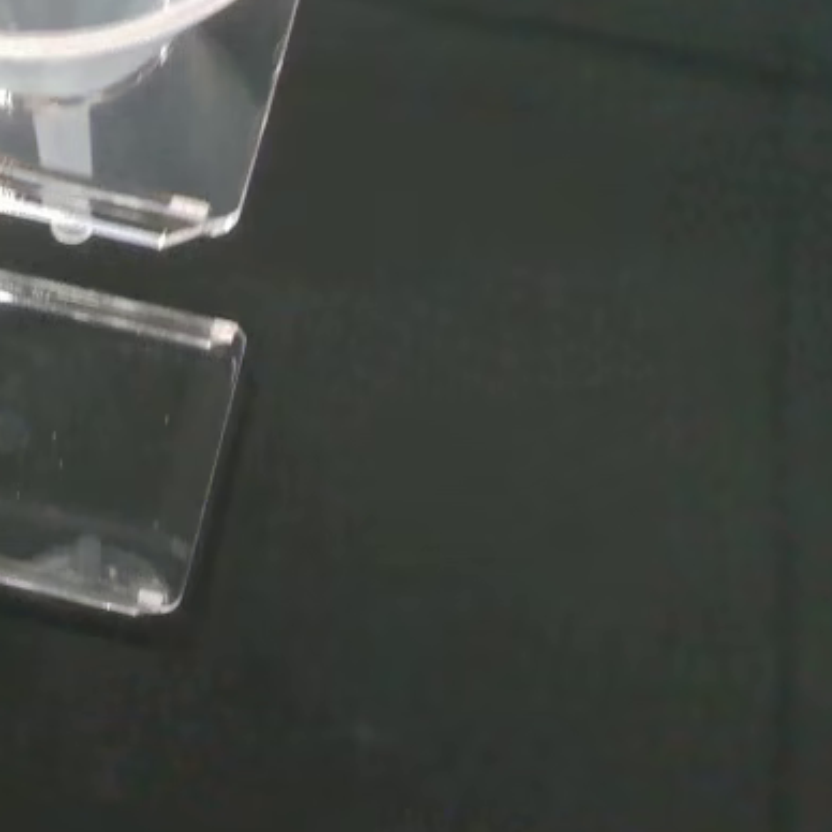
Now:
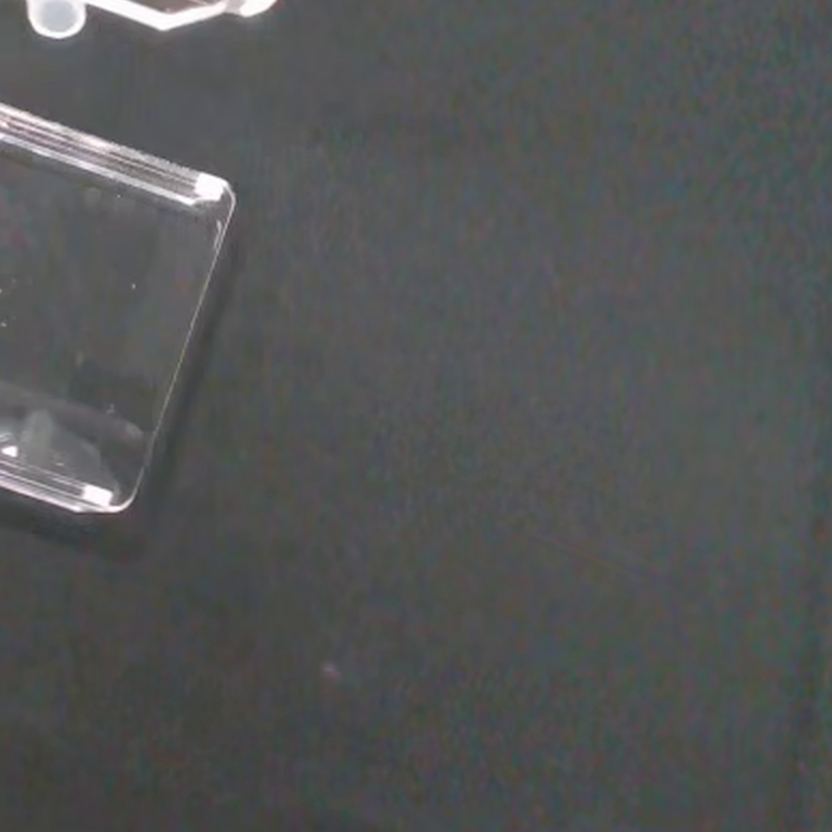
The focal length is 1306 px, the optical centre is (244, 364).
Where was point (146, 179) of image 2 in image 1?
[170, 329]
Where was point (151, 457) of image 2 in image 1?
[193, 562]
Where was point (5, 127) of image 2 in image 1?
[49, 298]
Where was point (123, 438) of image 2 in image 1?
[169, 548]
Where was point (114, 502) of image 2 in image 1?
[165, 603]
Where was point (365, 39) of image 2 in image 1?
[345, 191]
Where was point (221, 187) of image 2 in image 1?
[233, 330]
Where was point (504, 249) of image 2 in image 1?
[481, 357]
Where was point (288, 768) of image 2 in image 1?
[332, 819]
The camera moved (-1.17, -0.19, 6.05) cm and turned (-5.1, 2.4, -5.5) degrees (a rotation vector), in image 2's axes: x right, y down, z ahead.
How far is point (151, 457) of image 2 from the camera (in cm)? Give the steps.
Same point in image 1: (193, 562)
Lens distortion: small
Corrected for the turn = (193, 562) rotated by (5.1, -2.4, 5.5) degrees = (126, 437)
Parallax in x = 126 − 151 = -25 px
Pixels from centre = 126 − 244 = -118 px
Depth = (focal length × move right − pixels from centre × move ahead) ÷ parallax = (1306 × (-1.17) − (-118) × 6.05) ÷ (-25) = (-1528.02 − (-713.9)) ÷ (-25) = -814.12 ÷ (-25) = 32.6 cm
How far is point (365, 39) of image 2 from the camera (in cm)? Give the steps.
Same point in image 1: (345, 191)
Lens distortion: small
Corrected for the turn = (345, 191) rotated by (5.1, -2.4, 5.5) degrees = (313, 80)
Parallax in x = 313 − 365 = -52 px
Pixels from centre = 313 − 244 = 69 px
Depth = (focal length × move right − pixels from centre × move ahead) ÷ parallax = (1306 × (-1.17) − 69 × 6.05) ÷ (-52) = (-1528.02 − 417.45) ÷ (-52) = -1945.47 ÷ (-52) = 37.4 cm
